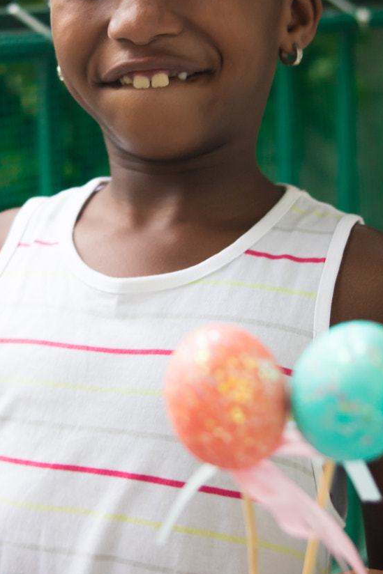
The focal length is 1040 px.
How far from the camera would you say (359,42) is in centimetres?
269

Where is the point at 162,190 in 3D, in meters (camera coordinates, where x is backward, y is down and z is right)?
(-1.11, -0.10, -0.03)

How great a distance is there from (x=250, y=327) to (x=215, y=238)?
11cm

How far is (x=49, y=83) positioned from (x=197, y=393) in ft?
3.43

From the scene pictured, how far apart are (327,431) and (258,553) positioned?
13.2 inches

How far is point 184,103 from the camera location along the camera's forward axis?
3.20 ft

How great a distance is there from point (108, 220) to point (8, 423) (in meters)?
0.24

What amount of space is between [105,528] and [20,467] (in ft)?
0.36

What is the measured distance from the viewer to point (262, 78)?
1035 millimetres

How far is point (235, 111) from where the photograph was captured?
3.35 feet

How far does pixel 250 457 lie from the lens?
29.9 inches

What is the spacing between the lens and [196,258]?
108 cm

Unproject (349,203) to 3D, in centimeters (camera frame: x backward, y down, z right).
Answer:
(-212, -17, 31)

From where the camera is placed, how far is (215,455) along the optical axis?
758 mm

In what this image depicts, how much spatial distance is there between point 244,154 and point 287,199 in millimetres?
69

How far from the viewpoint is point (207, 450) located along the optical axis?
757 mm

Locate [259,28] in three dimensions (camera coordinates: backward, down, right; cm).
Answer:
(-100, -25, 7)

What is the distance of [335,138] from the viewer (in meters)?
2.35
